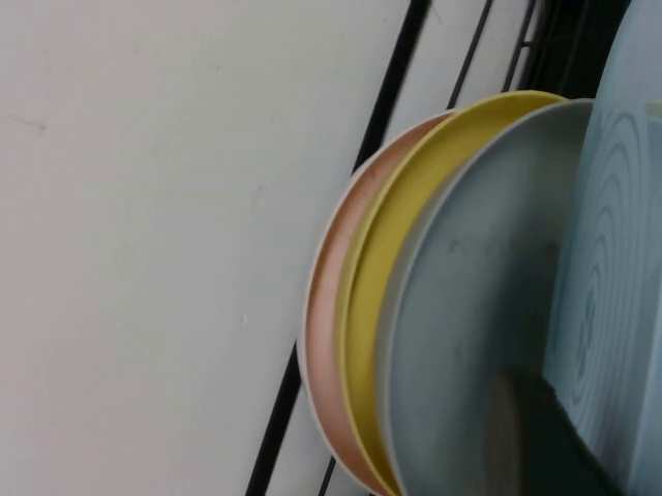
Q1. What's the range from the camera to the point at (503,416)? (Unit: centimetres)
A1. 10.1 centimetres

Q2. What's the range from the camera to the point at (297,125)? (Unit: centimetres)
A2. 34.4 centimetres

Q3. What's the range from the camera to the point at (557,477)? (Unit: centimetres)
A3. 7.6 centimetres

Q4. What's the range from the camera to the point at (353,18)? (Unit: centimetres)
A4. 35.6 centimetres

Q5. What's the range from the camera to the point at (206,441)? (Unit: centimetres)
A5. 33.9 centimetres

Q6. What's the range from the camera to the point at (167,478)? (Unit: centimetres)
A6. 32.3 centimetres

